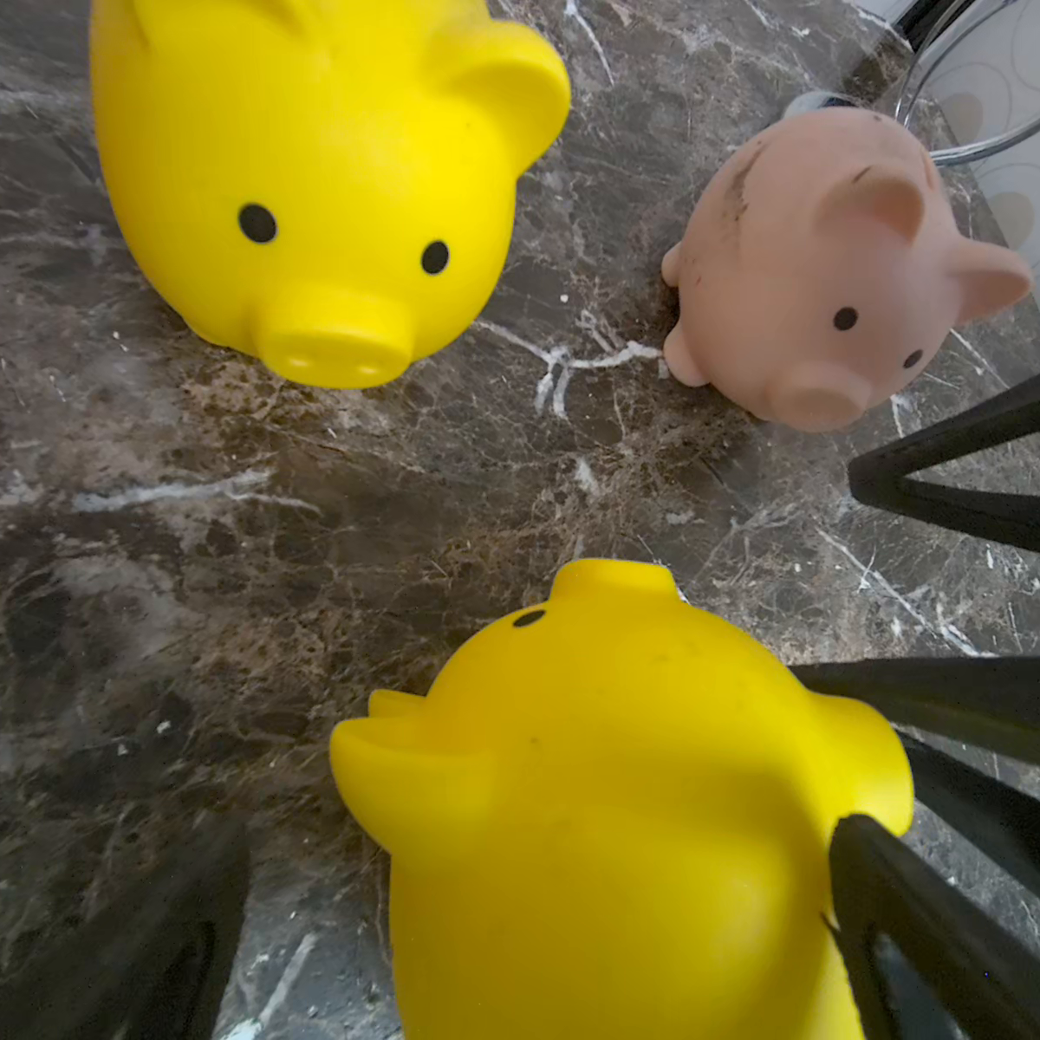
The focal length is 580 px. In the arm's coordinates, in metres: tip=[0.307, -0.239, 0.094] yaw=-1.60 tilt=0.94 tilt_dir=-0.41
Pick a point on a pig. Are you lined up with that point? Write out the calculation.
Pig: pixel (609, 809)
Where the gripper would land if lowered vertically: (536, 848)
Gap right in the picture ≈ 0.003 m
Gap up in the picture ≈ 0.006 m
Picture right, in the arm's axes = (cos(yaw), sin(yaw)) = (cos(-1.60), sin(-1.60)) = (-0.029, -1.000)
Picture up, in the arm's axes = (-sin(yaw), cos(yaw)) = (1.000, -0.029)
Move = gap right × picture right + gap up × picture up = 0.003 × (-0.029, -1.000) + 0.006 × (1.000, -0.029) = (0.006, -0.003) m
Target = tip + move = (0.307, -0.239) + (0.006, -0.003) = (0.313, -0.242) m
Length of the move = √(0.006² + (-0.003)²) = 0.007 m
Lined up (within 0.02 m)? 0.007 < 0.02, so yes
